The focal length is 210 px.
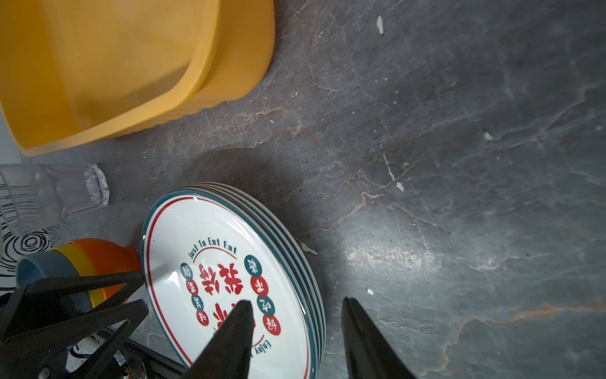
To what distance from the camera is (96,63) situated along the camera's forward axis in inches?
9.86

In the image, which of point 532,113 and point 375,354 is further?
point 532,113

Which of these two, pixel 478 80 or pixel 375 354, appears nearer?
pixel 375 354

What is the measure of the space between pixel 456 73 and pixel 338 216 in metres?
0.104

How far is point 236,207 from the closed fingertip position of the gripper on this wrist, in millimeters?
79

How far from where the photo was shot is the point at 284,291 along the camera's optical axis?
14.9cm

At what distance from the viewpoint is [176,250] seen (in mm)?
215

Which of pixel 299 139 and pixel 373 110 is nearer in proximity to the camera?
pixel 373 110

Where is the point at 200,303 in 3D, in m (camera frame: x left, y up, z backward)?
(0.099, -0.112, -0.220)

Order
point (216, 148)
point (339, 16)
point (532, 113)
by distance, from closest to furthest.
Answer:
1. point (532, 113)
2. point (339, 16)
3. point (216, 148)

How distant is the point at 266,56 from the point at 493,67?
0.125 metres

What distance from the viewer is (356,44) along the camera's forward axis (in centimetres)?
13.0

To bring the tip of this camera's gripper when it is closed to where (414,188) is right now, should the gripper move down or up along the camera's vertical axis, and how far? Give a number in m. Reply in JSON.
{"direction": "up", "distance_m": 0.050}

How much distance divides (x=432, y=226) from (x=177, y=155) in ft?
0.786

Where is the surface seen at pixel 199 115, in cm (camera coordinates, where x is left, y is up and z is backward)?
(9.2, 6.5, -20.2)

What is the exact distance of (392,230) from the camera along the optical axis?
14.2 centimetres

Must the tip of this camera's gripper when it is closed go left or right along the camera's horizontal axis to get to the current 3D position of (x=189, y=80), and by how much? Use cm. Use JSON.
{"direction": "left", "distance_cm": 4.9}

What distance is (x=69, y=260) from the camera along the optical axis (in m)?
0.250

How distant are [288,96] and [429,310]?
0.170 m

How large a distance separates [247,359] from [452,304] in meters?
0.129

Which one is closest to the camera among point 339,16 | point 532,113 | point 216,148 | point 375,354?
point 375,354

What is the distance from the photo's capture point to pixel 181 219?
191mm

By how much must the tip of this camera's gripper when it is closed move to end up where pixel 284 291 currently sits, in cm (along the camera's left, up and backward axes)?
(0.6, -1.6, -5.4)

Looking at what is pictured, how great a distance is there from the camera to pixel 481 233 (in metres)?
0.120

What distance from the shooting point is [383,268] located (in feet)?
0.493

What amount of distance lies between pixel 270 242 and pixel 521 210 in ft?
0.462

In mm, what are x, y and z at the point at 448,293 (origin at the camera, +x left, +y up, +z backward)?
(-97, -63, -134)
